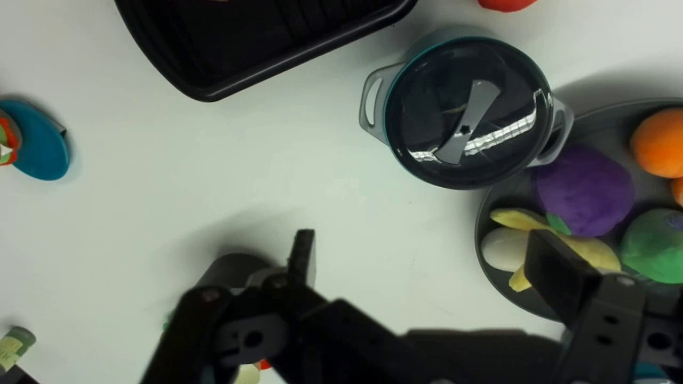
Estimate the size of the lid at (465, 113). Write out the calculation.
Actual size ≈ 11.2 cm
Opposite edges: (384, 123), (550, 103)
Size in pixels = sqrt((550 - 384)^2 + (123 - 103)^2) = 167 px
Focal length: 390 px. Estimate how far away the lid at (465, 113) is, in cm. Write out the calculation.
Distance = focal length * actual size / size in pixels = 390 * 11.2 / 167 = 26.2 cm
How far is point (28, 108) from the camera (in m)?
0.426
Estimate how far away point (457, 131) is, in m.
0.271
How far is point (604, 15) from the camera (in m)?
0.307
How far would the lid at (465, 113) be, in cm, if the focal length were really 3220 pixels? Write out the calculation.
Distance = focal length * actual size / size in pixels = 3220 * 11.2 / 167 = 216.0 cm
